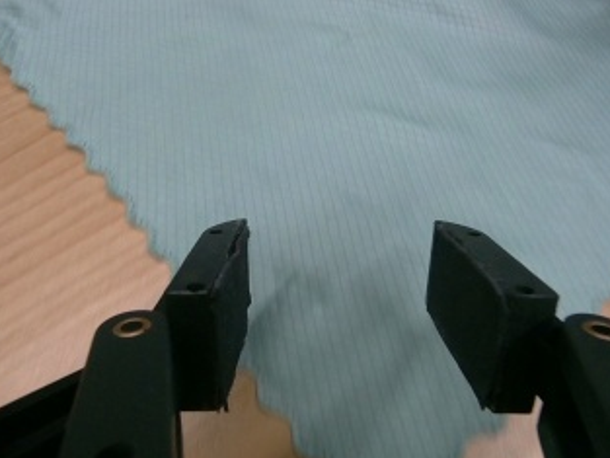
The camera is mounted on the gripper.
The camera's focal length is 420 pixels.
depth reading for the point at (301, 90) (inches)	6.3
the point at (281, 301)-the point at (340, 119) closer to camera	point at (281, 301)
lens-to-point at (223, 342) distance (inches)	2.9
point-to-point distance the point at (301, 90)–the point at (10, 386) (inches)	5.1
